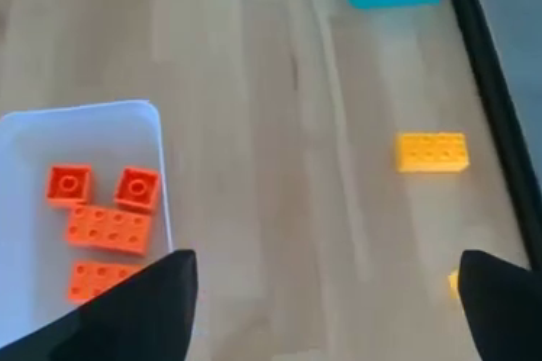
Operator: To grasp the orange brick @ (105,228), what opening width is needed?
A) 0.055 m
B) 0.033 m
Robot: B
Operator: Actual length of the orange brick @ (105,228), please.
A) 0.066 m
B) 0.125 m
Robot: A
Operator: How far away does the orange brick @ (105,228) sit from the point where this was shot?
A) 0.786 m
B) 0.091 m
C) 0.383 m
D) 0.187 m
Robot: C
